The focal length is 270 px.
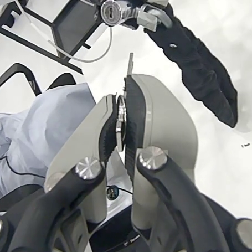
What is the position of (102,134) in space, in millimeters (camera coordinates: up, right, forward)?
(-2, -10, 107)

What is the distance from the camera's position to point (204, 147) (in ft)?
1.451

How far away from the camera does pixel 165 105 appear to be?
108mm

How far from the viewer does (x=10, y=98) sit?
240.5cm

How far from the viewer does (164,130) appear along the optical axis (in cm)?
10.3

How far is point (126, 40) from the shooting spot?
64.0cm

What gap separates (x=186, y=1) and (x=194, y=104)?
24.0 centimetres

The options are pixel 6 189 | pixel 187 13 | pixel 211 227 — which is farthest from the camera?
pixel 6 189

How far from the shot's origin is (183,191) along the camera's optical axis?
81 mm

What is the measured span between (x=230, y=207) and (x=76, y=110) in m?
0.481

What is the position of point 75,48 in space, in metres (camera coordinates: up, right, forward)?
(0.366, -0.236, 1.195)

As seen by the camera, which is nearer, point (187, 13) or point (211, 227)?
point (211, 227)

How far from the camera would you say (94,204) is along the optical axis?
0.088 meters

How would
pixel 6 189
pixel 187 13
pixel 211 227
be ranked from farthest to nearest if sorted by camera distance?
1. pixel 6 189
2. pixel 187 13
3. pixel 211 227

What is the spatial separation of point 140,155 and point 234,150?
356 mm

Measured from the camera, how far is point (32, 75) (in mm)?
1078

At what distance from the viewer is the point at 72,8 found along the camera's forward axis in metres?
1.348

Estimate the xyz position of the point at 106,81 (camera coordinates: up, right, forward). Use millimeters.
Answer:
(116, -50, 651)

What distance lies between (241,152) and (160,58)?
0.258m

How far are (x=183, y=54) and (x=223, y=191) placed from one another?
0.269m

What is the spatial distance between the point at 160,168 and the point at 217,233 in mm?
26
